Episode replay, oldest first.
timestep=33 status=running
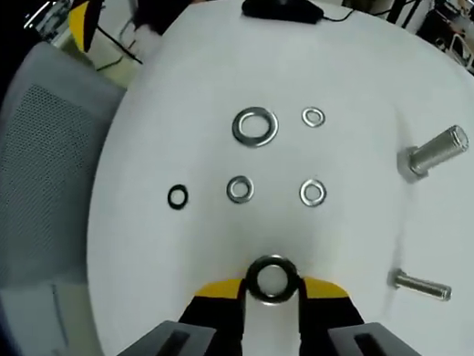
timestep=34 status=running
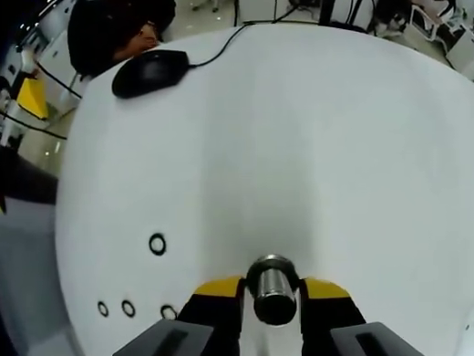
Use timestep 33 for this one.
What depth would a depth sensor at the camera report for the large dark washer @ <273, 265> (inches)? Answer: ~4.6 inches
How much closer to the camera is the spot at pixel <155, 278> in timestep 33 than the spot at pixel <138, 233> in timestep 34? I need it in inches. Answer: 1.1 inches
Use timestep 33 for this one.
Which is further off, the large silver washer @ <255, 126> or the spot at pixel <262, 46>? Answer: the spot at pixel <262, 46>
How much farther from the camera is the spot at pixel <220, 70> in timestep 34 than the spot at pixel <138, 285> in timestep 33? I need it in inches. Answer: 2.5 inches
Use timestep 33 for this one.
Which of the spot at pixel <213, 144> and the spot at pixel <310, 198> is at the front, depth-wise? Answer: the spot at pixel <310, 198>
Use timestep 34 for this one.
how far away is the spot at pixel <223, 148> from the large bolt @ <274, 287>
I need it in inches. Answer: ~4.6 inches
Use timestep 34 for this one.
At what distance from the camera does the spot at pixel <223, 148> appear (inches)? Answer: ~6.4 inches
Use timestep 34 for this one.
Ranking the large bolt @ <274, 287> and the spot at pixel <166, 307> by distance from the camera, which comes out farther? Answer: the spot at pixel <166, 307>
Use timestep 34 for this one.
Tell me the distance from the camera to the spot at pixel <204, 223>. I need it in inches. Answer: ~5.8 inches
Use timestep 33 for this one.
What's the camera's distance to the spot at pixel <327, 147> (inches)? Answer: ~5.2 inches
